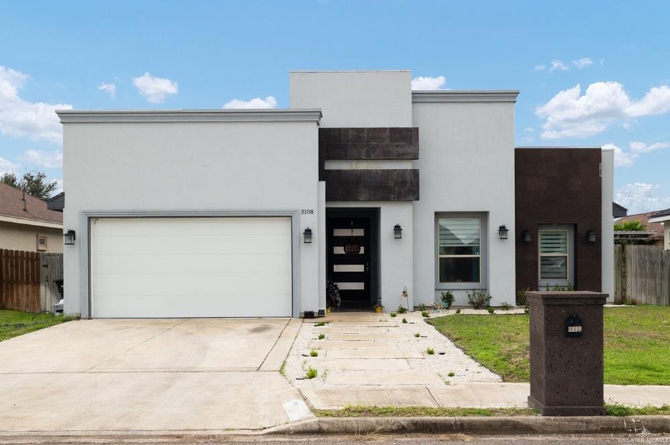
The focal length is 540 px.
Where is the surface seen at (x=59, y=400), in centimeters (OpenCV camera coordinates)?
(-317, 205, 625)

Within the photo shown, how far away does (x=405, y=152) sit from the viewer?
44.6 ft

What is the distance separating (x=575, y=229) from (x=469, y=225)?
2.95 metres

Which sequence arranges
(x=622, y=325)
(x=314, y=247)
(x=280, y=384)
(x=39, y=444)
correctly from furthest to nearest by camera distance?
(x=314, y=247)
(x=622, y=325)
(x=280, y=384)
(x=39, y=444)

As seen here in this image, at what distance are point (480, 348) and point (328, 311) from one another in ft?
17.4

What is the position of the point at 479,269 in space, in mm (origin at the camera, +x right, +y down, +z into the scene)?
(3821, 1250, 14382)

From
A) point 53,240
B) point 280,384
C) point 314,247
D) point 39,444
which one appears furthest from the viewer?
point 53,240

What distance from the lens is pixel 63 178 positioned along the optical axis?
12969mm

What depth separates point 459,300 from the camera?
14299 millimetres

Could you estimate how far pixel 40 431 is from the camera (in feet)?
17.1

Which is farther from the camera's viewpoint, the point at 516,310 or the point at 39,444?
the point at 516,310

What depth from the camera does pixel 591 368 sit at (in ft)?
17.9

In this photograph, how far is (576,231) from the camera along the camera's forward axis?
1468cm

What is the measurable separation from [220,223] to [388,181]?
4.22 m

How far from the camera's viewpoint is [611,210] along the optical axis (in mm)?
14665

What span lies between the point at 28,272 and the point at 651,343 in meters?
14.2

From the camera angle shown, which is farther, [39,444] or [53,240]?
[53,240]

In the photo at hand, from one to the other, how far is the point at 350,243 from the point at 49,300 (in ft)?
26.1

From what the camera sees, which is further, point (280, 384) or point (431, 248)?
point (431, 248)

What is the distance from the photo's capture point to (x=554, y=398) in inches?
213

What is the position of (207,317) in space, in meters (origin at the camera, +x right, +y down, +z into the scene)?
(-2.99, 2.25, 12.81)

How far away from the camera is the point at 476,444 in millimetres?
4911

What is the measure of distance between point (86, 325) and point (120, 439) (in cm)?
769
